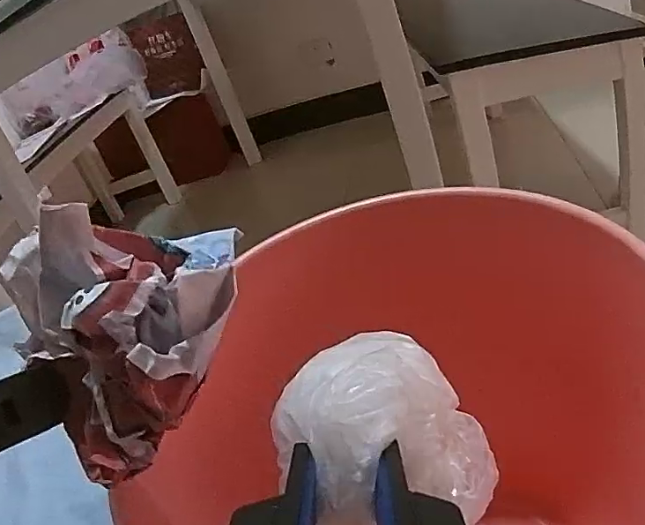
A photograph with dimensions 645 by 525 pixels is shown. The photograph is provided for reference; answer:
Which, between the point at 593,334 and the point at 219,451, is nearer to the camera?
the point at 593,334

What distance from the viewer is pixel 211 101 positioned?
175.6 centimetres

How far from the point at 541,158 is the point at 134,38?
1300mm

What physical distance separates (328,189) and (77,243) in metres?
1.366

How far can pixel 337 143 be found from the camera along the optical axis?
1724mm

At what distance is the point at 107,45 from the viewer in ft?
5.124

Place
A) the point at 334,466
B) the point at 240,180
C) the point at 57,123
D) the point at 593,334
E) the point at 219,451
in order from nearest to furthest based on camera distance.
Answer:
the point at 334,466
the point at 593,334
the point at 219,451
the point at 57,123
the point at 240,180

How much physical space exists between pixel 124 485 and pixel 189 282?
91 millimetres

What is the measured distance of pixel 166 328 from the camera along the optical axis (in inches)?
5.10

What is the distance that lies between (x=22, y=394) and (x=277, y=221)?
131.5 centimetres

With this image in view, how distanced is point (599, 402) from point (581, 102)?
4.983ft

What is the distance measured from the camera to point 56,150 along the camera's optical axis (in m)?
1.218

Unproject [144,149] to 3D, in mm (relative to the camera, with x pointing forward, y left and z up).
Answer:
(1694, 585, 379)

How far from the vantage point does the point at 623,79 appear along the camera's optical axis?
650mm

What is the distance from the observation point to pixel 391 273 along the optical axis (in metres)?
0.274

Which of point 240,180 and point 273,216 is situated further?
point 240,180

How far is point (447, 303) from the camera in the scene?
272 mm

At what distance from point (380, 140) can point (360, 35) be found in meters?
0.399

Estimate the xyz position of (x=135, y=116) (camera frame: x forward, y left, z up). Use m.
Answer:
(1.628, 0.599, 0.475)

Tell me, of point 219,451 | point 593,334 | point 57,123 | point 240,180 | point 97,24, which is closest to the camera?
point 593,334

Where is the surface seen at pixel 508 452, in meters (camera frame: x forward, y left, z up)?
(0.295, -0.111, -0.111)

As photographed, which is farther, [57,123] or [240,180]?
[240,180]

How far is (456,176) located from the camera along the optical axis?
1.333 m
